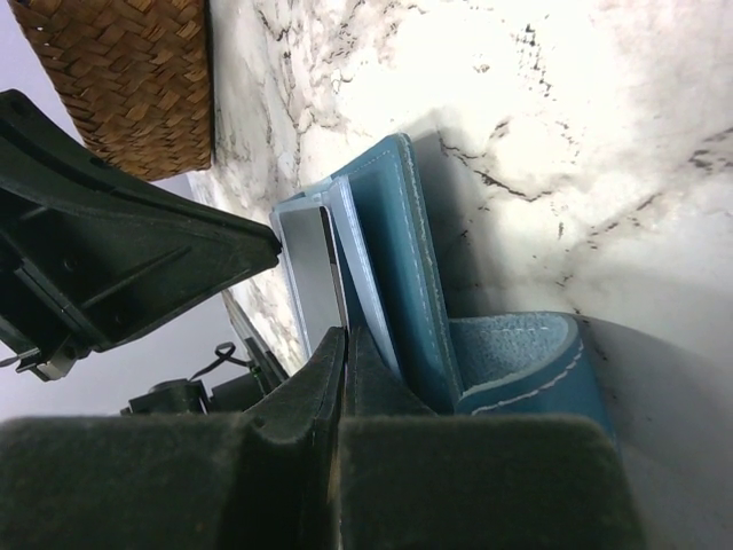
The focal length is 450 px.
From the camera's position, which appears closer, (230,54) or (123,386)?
(230,54)

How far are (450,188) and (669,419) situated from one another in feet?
0.187

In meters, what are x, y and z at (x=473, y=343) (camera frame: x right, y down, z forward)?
(0.022, 0.014, 0.094)

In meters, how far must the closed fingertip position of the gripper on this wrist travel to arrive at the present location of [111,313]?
0.113

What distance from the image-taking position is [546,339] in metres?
0.079

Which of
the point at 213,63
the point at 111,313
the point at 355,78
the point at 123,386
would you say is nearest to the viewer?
the point at 355,78

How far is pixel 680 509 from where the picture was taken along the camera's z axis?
0.070 metres

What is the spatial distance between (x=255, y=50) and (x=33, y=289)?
0.129 m

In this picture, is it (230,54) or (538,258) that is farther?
(230,54)

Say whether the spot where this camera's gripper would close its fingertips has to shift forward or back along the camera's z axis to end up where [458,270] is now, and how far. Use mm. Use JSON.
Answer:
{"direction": "back", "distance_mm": 46}

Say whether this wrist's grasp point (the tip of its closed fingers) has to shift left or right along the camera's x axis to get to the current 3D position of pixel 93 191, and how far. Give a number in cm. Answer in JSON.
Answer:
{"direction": "left", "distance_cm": 9.9}

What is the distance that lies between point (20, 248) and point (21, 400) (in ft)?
2.193

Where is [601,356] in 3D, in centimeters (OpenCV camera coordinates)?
(3.8, 1.3, 7.4)

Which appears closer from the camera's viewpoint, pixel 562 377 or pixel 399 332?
pixel 562 377

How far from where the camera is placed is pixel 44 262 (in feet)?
0.559

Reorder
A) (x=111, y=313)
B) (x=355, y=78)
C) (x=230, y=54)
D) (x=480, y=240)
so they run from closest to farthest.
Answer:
(x=480, y=240)
(x=355, y=78)
(x=111, y=313)
(x=230, y=54)

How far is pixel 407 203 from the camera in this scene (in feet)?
0.302

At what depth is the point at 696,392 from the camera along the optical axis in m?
0.061

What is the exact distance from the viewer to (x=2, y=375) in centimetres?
65.1

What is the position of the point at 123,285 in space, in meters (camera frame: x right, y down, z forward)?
(-0.103, 0.003, 0.186)

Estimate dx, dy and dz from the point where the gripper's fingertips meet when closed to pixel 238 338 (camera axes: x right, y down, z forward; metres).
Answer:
(-0.207, 0.080, 0.583)

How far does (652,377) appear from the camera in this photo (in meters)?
0.066

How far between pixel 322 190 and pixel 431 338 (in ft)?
0.211

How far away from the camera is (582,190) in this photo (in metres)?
0.067

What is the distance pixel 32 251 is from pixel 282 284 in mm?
143

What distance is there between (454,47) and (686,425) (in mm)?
72

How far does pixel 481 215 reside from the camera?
0.294 feet
